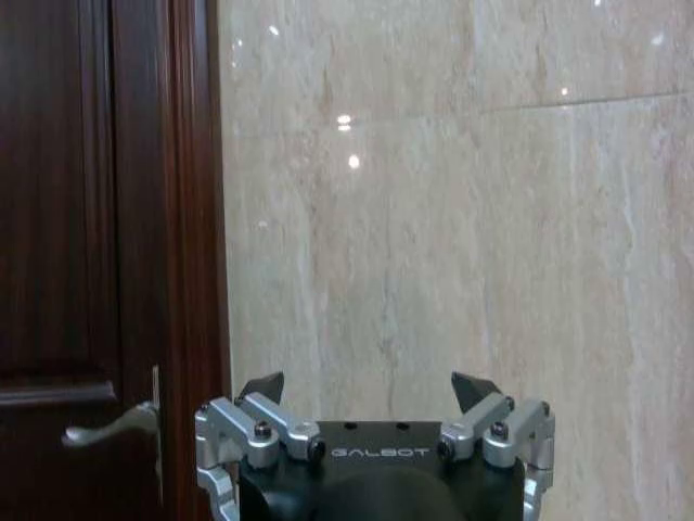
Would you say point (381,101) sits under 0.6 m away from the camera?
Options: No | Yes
Yes
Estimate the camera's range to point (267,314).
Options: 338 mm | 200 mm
338 mm
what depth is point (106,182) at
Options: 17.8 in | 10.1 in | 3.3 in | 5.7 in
17.8 in
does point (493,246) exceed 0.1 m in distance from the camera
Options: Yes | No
Yes
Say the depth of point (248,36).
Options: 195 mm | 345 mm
345 mm
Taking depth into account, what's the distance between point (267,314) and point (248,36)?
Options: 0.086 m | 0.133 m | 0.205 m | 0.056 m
0.205 m
